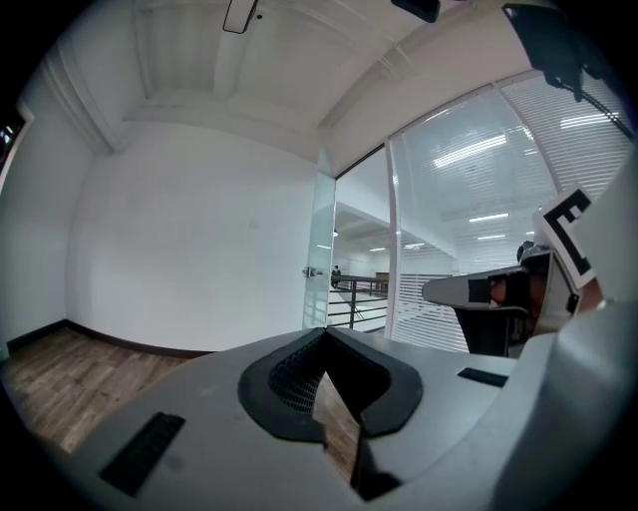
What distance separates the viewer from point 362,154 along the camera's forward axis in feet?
4.760

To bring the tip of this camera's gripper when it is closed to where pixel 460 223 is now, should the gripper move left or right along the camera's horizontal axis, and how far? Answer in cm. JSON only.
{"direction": "right", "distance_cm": 79.2}

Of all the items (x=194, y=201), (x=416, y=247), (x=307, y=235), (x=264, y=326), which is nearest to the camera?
(x=416, y=247)

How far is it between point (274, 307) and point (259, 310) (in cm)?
16.2

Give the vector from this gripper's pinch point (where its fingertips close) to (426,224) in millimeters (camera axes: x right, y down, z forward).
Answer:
(684, -258, 765)

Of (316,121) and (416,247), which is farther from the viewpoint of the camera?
(316,121)

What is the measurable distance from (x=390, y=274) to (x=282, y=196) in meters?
1.386

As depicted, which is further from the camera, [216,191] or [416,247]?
[216,191]

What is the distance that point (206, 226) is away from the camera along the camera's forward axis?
121.0 centimetres

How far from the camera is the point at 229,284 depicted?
1309 millimetres

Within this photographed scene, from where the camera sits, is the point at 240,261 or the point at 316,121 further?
the point at 316,121

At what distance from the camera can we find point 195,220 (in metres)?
1.154

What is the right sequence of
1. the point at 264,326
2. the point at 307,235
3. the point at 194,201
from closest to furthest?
the point at 194,201, the point at 264,326, the point at 307,235

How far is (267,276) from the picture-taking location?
151.0cm

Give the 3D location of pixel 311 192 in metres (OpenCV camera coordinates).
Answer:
(-0.132, -0.799, 1.827)

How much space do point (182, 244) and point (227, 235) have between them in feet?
1.428

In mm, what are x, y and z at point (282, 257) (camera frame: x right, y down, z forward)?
(-428, 34, 1608)

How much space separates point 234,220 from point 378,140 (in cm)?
164.9

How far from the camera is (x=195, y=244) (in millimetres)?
1154

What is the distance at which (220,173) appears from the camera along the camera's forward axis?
1268 millimetres

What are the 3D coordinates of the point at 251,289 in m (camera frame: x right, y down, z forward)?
(-0.708, 0.354, 1.417)

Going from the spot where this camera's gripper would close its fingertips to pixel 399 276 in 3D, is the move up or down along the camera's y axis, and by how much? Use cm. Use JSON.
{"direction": "down", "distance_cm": 10.6}

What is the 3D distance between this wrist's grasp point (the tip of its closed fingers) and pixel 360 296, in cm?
271.1

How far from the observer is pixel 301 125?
1816 millimetres

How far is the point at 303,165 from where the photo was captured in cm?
178.0

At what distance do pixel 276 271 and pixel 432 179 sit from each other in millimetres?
1603

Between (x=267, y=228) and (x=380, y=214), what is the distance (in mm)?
2004
